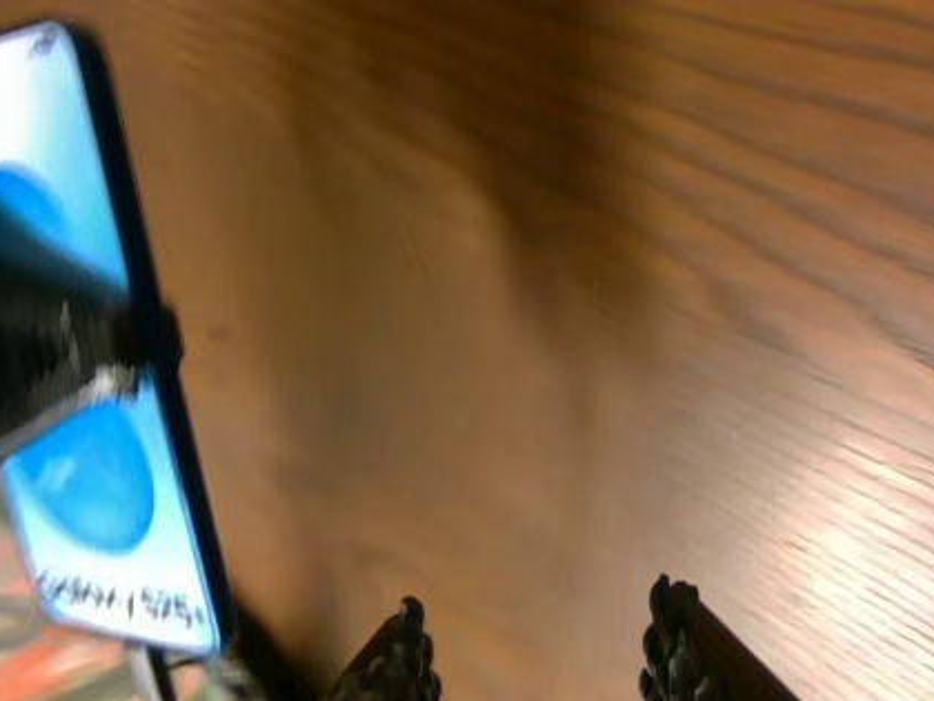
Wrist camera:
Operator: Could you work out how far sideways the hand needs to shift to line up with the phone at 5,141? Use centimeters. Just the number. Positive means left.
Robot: +11.7
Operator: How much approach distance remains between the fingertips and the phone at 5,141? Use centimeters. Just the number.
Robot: 9.9
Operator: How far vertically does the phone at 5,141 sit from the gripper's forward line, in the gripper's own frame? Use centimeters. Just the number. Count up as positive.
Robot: +5.7
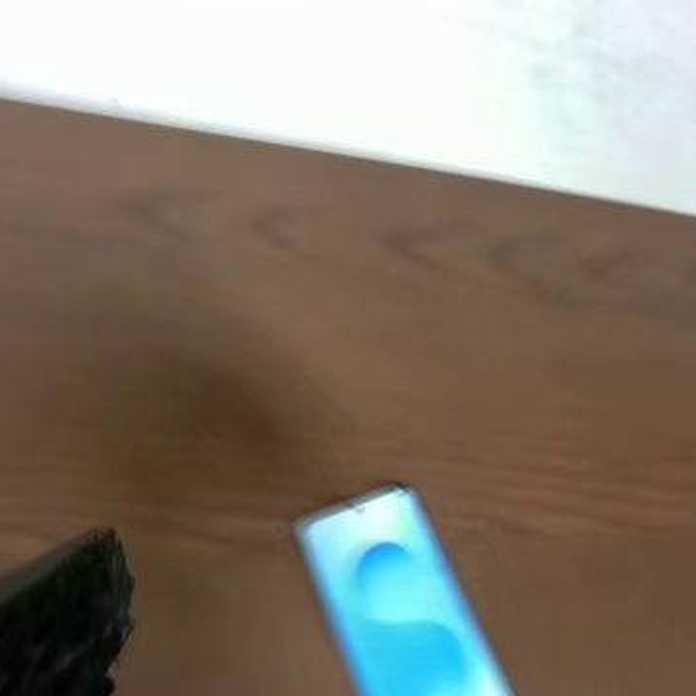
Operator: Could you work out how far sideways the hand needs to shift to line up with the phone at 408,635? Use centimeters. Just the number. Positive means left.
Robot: +1.3
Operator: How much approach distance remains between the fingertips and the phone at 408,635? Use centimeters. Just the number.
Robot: 16.7
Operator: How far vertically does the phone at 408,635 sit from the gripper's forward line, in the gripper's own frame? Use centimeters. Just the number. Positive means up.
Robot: -21.8
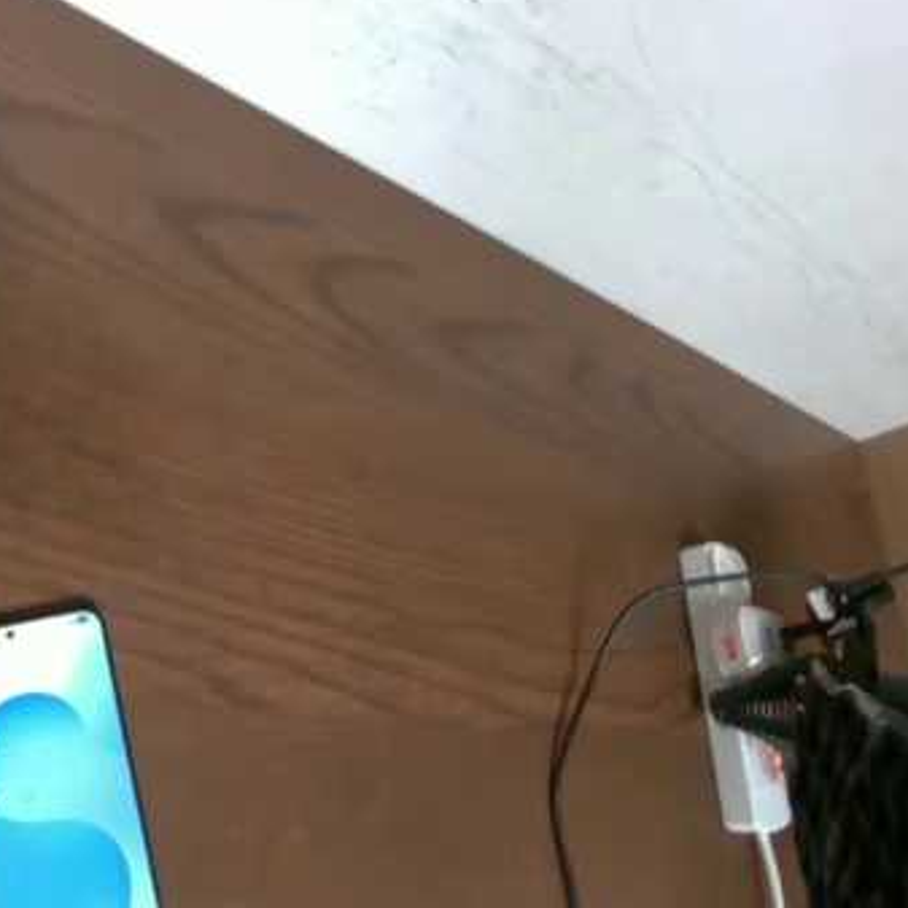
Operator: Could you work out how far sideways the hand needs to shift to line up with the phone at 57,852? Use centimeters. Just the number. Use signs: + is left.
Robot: +12.5
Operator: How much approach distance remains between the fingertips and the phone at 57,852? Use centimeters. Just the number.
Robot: 14.3
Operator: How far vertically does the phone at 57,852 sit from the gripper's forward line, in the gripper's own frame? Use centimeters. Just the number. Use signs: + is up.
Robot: -20.6
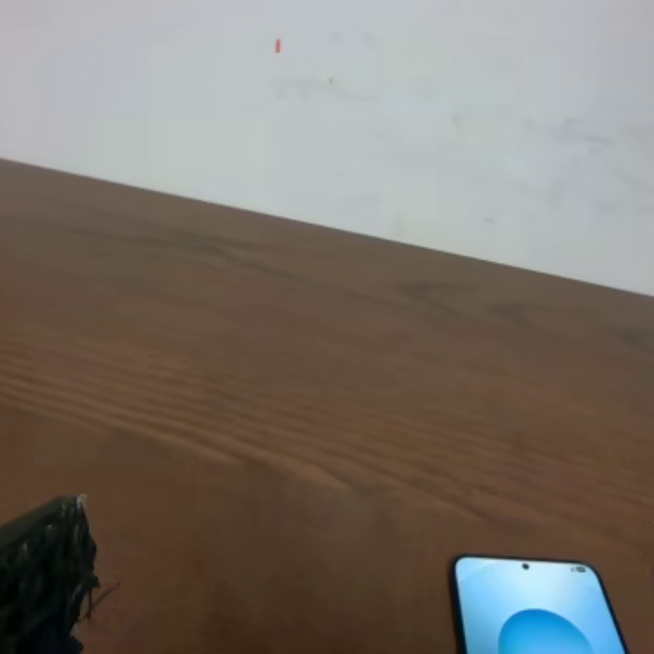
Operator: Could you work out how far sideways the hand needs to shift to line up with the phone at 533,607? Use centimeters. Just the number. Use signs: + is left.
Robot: -6.9
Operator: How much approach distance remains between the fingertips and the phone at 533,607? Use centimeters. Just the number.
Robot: 11.8
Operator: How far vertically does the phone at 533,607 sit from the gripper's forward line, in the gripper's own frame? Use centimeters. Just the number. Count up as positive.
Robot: -16.5
